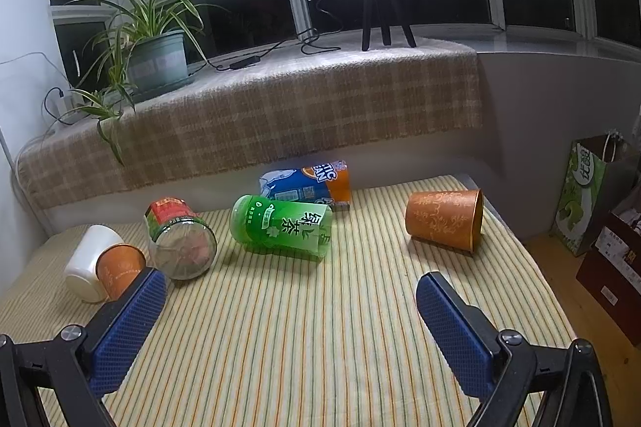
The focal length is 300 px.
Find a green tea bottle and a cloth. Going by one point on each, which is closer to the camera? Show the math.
Green tea bottle: at (262, 222), depth ~ 36.0 cm
Cloth: at (292, 105), depth ~ 43.8 cm
Comparison: 36.0 < 43.8
Answer: green tea bottle
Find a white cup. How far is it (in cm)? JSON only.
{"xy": [82, 282], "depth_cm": 32.1}
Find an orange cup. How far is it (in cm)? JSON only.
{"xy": [448, 218], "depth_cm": 29.4}
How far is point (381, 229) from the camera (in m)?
0.383
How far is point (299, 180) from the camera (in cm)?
42.1
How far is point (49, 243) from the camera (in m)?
0.515
